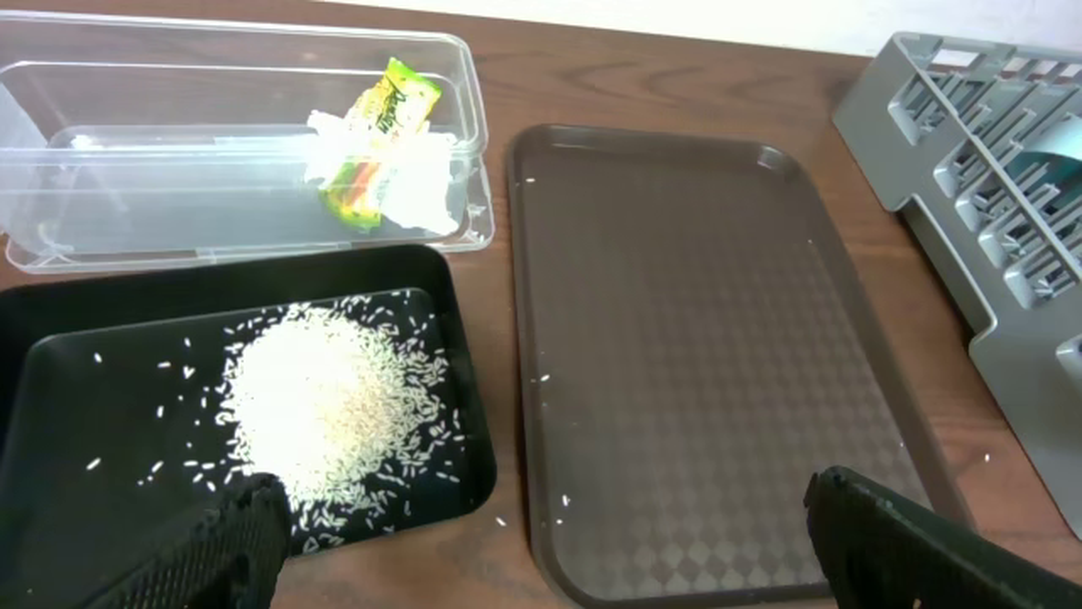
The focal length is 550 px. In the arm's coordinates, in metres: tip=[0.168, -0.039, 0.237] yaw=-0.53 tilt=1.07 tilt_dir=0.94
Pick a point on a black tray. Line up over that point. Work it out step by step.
Black tray: pixel (80, 521)
Where the gripper would land: below the image
Gap right in the image ≈ -0.207 m
Gap up in the image ≈ 0.042 m
Image right, in the arm's axes = (cos(yaw), sin(yaw)) = (cos(-0.53), sin(-0.53)) = (0.863, -0.506)
Image up, in the arm's axes = (-sin(yaw), cos(yaw)) = (0.506, 0.863)
Move = gap right × image right + gap up × image up = -0.207 × (0.863, -0.506) + 0.042 × (0.506, 0.863) = (-0.157, 0.141) m
Goal = tip + move = (0.168, -0.039) + (-0.157, 0.141) = (0.011, 0.102) m
Distance to move = √((-0.157)² + 0.141²) = 0.211 m
Already lined up (within 0.02 m)? 0.211 ≥ 0.02, so no
